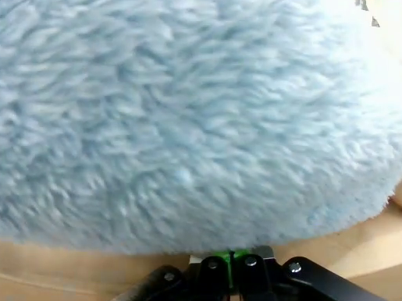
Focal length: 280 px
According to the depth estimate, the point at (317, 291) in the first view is 84 millimetres from the camera.
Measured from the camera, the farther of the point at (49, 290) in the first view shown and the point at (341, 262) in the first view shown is the point at (341, 262) in the first view shown.
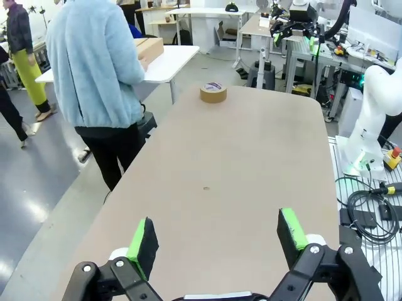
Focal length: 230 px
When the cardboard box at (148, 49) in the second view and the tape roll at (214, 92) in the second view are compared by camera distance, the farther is the cardboard box.
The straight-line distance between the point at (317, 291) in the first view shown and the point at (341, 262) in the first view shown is 77 millimetres.
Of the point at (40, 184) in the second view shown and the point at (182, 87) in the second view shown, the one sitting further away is the point at (182, 87) in the second view shown.
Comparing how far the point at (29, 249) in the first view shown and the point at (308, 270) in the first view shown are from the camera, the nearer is the point at (308, 270) in the first view shown.
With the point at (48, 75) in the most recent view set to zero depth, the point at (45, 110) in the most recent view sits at 1150 millimetres.
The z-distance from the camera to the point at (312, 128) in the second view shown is 752 millimetres.
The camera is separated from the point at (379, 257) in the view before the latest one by 147 millimetres.
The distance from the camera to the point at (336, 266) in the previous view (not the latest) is 142 millimetres.
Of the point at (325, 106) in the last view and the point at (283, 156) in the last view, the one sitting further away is the point at (325, 106) in the last view.
